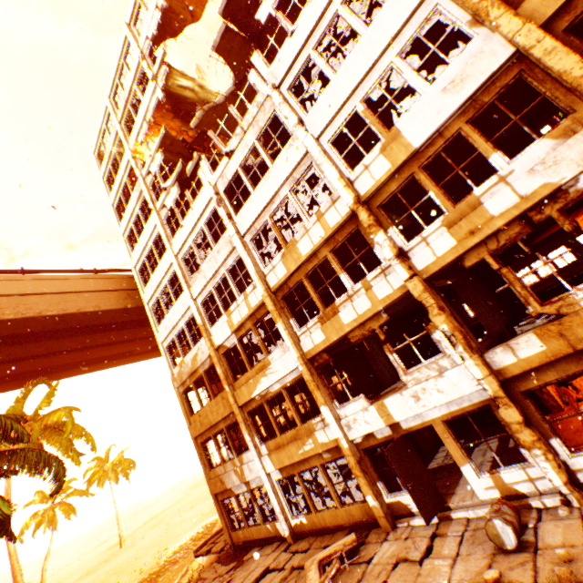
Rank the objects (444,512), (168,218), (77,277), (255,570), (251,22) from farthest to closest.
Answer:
(77,277) > (168,218) > (251,22) > (255,570) > (444,512)

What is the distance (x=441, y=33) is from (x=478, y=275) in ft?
35.2

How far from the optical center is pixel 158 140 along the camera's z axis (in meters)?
17.4

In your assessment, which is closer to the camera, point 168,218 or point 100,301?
point 168,218

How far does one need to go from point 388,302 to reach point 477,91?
566cm

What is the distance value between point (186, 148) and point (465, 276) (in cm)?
1771

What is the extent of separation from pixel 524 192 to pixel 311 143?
635cm

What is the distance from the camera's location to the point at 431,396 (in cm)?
803

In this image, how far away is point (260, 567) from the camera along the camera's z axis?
36.0 feet

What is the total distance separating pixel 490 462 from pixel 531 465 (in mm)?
2425

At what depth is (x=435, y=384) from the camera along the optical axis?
7.94 m

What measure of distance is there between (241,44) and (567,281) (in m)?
20.8

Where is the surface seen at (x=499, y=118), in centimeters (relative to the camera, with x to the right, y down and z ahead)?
(659, -546, 923)

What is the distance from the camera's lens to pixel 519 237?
22.2 feet

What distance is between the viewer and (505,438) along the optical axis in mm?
9852

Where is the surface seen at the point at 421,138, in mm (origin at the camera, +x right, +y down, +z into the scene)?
(3484, -4095, 7824)

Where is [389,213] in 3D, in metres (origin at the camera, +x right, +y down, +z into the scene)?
(3.55, -2.82, 10.56)

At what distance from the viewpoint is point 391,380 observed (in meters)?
13.6

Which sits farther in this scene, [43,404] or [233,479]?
[43,404]

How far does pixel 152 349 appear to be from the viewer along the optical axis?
3134 cm

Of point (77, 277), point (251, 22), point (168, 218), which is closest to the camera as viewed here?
point (251, 22)

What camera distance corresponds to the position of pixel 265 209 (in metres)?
11.9

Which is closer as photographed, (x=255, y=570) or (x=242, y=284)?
(x=255, y=570)
